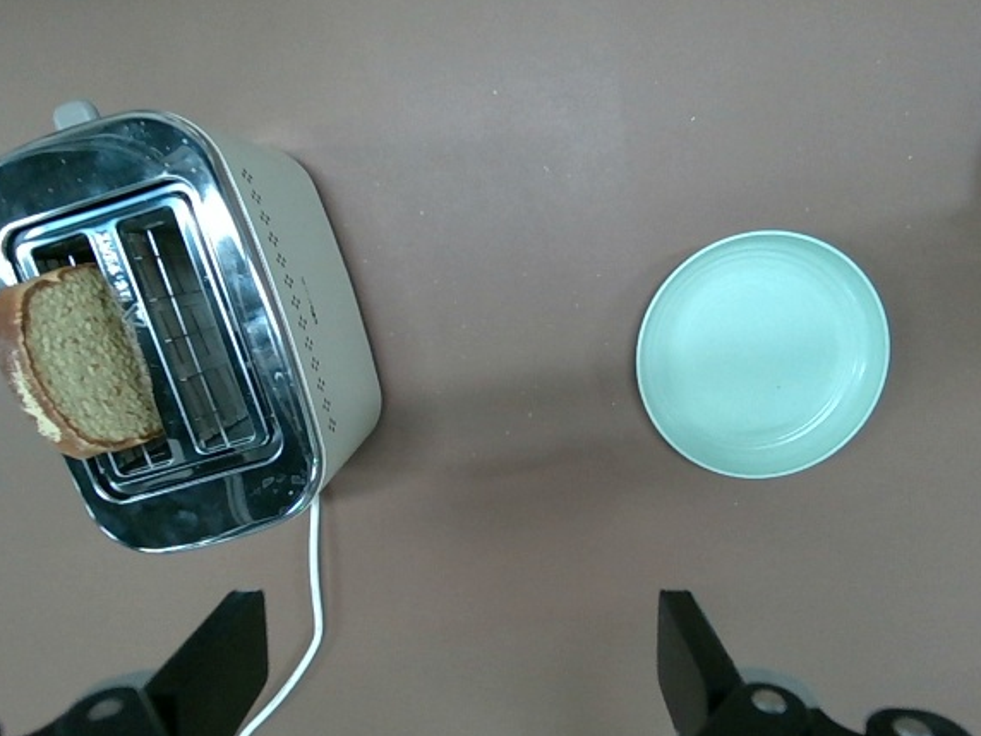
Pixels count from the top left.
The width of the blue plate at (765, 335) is 19.9 centimeters.
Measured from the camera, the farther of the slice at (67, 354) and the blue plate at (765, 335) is the blue plate.
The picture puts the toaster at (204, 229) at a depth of 36.4 centimeters.
